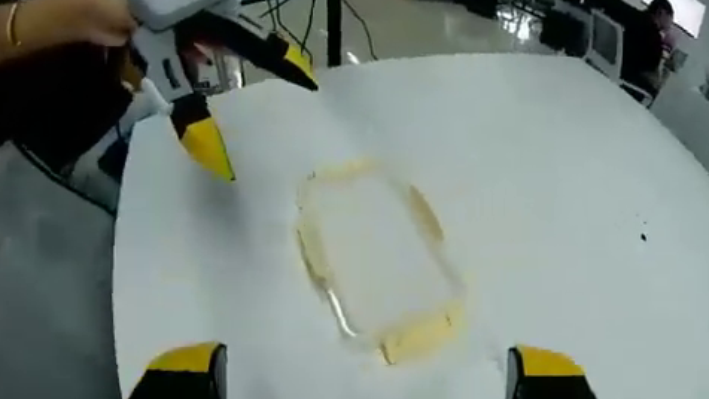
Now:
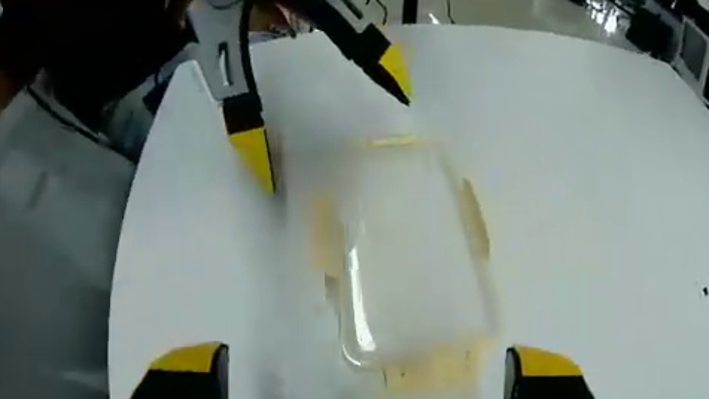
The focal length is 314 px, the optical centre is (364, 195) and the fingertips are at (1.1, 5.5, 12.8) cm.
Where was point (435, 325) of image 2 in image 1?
[412, 300]
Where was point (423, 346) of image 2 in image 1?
[407, 317]
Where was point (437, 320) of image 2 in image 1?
[413, 296]
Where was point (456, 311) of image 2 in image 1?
[428, 288]
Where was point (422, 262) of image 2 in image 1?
[388, 254]
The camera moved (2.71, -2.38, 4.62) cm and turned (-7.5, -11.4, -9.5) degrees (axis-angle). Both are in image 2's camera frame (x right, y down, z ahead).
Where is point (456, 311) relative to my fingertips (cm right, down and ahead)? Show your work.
In image 1: (428, 288)
Lens distortion: too large to triangulate
Depth ≈ 19.8 cm
Right of the camera ≈ 6.3 cm
Down from the camera ≈ 7.9 cm
Offset = (right, down, depth) - fingertips = (6.3, 7.9, 19.8) - (1.1, 5.5, 12.8) = (5.2, 2.4, 7.0) cm
Between the fingers? no
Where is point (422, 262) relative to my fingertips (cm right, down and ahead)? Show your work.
In image 1: (388, 254)
Lens distortion: small
Without the rotation = (388, 254) rotated by (7.5, 11.4, 9.5) degrees = (445, 222)
Disparity in y = 222 - 262 = -40 px
Pixels from centre = 222 - 195 = 27 px
Depth = (focal length · move down - pixels from centre · move ahead) / disparity = (314 · (-2.38) - 27 · 4.62) / (-40) = (-747.32 - 124.74) / (-40) = -872.06 / (-40) = 21.8 cm
Right of the camera ≈ 4.2 cm
Down from the camera ≈ 4.8 cm
Offset = (right, down, depth) - fingertips = (4.2, 4.8, 21.8) - (1.1, 5.5, 12.8) = (3.1, -0.7, 9.0) cm
Between the fingers? no
